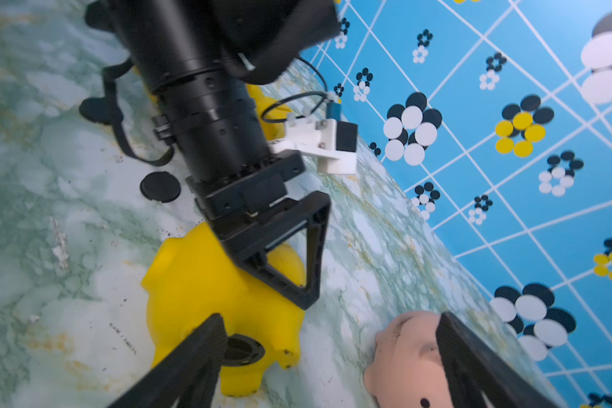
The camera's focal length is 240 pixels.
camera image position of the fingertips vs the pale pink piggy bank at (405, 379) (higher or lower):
higher
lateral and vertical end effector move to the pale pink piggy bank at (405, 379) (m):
0.071 right and 0.151 down
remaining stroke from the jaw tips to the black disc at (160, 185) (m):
0.166
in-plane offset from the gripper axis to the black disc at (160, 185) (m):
0.180 left and 0.021 down
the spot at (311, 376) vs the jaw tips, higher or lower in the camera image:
lower
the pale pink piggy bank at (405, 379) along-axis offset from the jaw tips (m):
0.060
